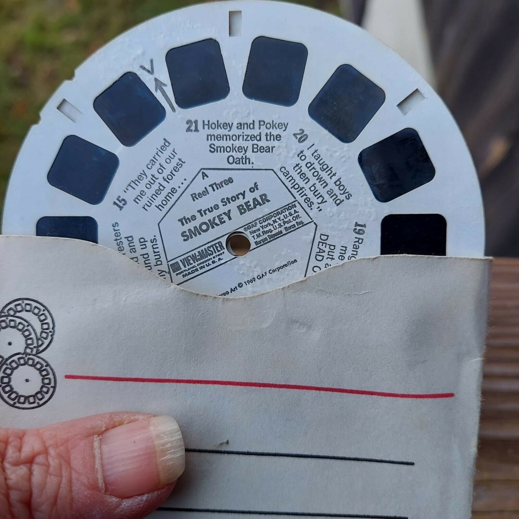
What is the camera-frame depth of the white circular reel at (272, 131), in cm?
14.2
